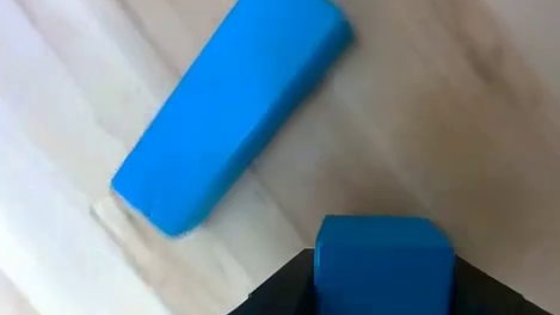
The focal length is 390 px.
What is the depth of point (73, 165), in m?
0.12
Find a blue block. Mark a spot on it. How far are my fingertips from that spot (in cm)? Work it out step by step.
Where the fingertips would meet: at (373, 266), depth ≈ 11.0 cm
Blue block: at (282, 37), depth ≈ 8.7 cm
Ahead = object depth - fingertip depth = 8.7 - 11.0 = -2.3 cm
Right of the fingertips ≈ -2.3 cm
Down from the fingertips ≈ -5.5 cm
Total distance = √(ahead² + right² + down²) = √((-2.3)² + (-2.3)² + (-5.5)²) = 6.4 cm
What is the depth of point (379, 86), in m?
0.10
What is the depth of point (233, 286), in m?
0.12
